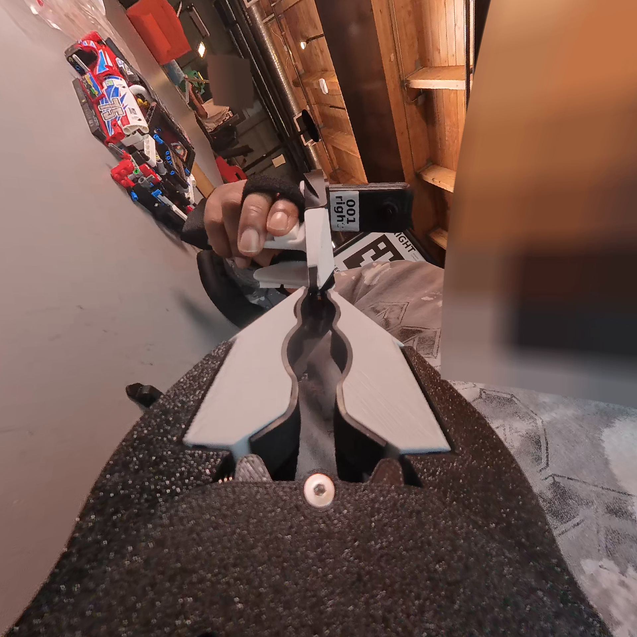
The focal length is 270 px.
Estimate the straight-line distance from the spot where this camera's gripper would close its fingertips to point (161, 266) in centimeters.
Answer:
18.4

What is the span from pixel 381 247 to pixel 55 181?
73.1 centimetres

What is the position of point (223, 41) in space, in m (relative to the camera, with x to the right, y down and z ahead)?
(-1.693, -4.921, 4.744)

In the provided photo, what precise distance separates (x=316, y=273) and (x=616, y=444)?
10.10 inches

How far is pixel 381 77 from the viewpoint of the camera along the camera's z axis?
339.6 cm

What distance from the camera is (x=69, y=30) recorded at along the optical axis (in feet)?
1.065

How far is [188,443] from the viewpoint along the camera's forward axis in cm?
6.4

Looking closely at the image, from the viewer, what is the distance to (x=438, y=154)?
395.8 cm

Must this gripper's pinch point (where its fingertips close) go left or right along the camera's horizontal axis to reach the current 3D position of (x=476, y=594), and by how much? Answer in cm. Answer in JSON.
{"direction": "right", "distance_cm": 2.4}

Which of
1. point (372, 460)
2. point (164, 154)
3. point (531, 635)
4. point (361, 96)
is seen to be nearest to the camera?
point (531, 635)

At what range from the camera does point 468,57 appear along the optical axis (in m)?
2.321

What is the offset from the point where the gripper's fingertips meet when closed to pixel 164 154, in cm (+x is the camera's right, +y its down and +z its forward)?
(-18.7, -18.4, 17.2)

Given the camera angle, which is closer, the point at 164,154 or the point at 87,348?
the point at 87,348

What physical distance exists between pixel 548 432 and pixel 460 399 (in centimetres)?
20.6

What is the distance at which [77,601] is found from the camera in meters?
0.040

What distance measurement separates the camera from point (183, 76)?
2.428m

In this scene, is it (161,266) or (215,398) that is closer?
(215,398)

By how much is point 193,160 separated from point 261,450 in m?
0.429

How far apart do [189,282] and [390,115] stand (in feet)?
14.676

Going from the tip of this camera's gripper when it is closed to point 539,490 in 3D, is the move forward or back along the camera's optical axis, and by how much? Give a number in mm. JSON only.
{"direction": "forward", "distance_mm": 39}

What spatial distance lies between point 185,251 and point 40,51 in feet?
0.777

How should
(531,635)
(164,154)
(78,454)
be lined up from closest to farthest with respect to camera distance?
(531,635), (78,454), (164,154)

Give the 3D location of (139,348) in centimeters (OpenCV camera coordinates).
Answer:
(-11.3, 1.9, 16.9)

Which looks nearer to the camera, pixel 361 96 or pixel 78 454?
pixel 78 454

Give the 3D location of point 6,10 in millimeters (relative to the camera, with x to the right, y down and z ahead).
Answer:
(-301, -297, 258)

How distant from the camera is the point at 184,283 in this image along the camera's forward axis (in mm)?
280

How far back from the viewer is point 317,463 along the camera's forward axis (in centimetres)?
25.5
